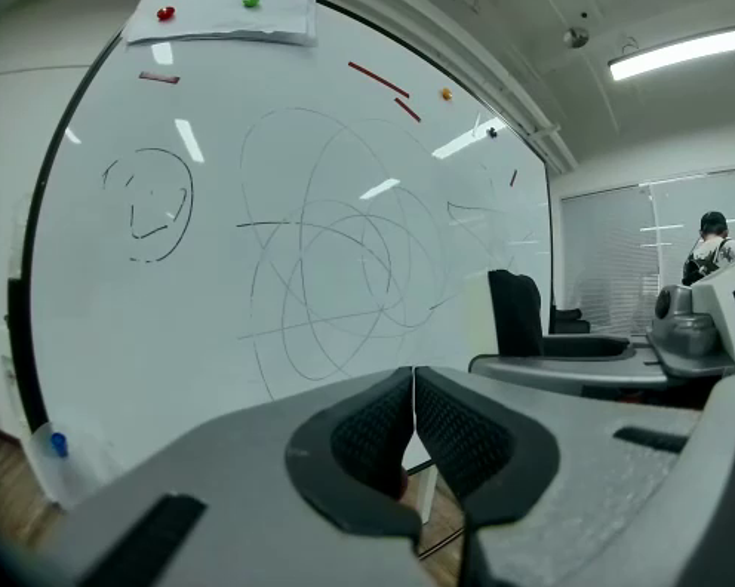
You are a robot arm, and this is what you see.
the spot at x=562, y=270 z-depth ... 2122 mm.
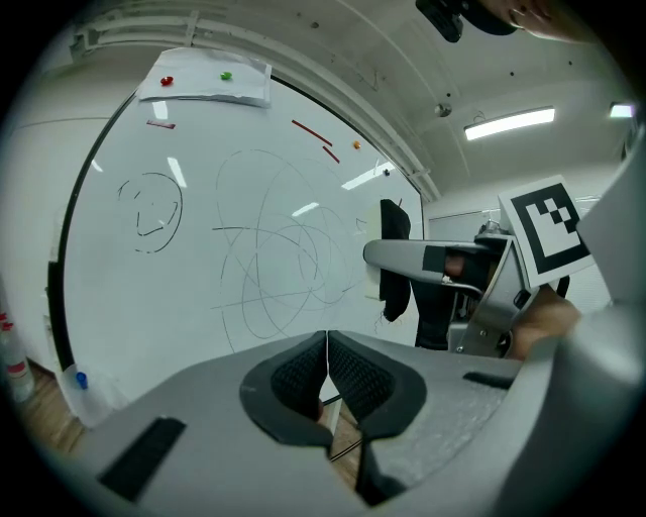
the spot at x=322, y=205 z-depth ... 352 mm.
